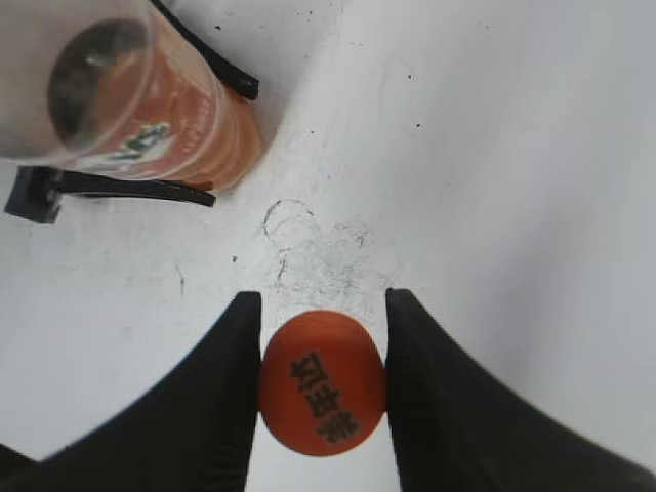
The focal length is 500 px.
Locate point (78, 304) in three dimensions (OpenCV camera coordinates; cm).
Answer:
(-15.1, 4.7, 30.4)

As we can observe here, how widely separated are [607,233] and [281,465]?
0.227m

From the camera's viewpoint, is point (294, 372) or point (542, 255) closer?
point (294, 372)

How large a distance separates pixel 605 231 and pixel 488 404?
0.796 ft

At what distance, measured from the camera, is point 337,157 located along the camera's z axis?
0.955ft

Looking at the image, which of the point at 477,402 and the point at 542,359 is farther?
the point at 542,359

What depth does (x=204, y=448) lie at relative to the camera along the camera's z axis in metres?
0.065

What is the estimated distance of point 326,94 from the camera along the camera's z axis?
29.1 cm

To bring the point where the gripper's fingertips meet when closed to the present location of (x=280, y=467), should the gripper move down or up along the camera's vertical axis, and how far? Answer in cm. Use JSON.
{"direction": "down", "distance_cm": 11.5}

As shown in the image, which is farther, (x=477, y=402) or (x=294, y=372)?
(x=294, y=372)

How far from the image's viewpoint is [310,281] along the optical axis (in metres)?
0.293

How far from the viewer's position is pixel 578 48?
0.913 ft

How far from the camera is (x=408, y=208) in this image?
11.34 inches

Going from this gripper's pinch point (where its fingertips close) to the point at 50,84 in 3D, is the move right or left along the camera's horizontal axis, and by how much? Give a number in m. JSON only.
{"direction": "left", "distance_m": 0.064}

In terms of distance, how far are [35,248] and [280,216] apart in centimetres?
15.0

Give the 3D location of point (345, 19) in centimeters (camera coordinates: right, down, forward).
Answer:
(0.9, -11.8, 28.9)

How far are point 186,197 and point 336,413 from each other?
0.182 metres

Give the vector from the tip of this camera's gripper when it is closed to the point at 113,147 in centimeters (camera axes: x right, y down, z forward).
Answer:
(-6.1, -4.8, 2.3)

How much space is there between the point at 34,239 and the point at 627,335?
0.346 metres

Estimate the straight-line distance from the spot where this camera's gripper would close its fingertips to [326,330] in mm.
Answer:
12

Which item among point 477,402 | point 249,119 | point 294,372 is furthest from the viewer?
point 249,119

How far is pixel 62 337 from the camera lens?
0.305 meters

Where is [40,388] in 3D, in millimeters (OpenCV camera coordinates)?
(-175, 98, 306)

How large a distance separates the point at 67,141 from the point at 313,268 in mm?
179

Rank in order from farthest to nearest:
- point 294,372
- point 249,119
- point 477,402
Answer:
1. point 249,119
2. point 294,372
3. point 477,402

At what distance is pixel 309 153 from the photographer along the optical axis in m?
0.292

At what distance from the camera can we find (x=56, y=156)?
0.435 ft
